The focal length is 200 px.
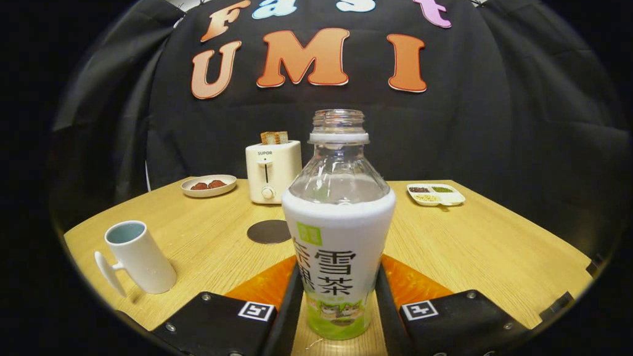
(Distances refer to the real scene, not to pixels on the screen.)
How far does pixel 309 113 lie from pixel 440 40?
2.261ft

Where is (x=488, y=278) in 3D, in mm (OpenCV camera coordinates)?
(247, 177, 178)

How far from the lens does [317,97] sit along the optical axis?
66.3cm

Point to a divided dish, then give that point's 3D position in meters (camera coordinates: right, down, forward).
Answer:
[435, 194], at (0.309, 0.052, 0.463)

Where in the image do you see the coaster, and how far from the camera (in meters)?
(269, 231), 0.355 meters

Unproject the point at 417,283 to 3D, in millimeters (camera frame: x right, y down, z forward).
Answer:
(56, 70, 91)

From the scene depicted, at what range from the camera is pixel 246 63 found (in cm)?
67.1

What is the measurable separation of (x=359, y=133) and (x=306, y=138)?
24.83 inches

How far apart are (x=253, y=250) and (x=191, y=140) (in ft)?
2.561

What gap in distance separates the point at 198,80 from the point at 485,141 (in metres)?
1.323

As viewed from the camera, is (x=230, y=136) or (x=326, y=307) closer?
(x=326, y=307)

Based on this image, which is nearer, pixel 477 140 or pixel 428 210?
pixel 428 210

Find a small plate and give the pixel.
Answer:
(209, 186)

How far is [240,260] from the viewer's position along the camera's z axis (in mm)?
275

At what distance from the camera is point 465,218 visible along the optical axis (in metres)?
0.345

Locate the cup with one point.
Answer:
[136,255]

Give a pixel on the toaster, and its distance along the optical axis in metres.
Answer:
(272,169), 0.469 metres

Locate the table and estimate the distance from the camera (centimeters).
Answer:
(482,245), 25.1 centimeters

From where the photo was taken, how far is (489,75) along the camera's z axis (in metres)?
0.520

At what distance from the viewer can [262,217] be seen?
40.9 cm

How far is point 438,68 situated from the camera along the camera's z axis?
0.570 metres

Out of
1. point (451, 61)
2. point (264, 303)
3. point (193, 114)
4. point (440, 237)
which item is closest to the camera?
point (264, 303)

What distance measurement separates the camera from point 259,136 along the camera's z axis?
740mm
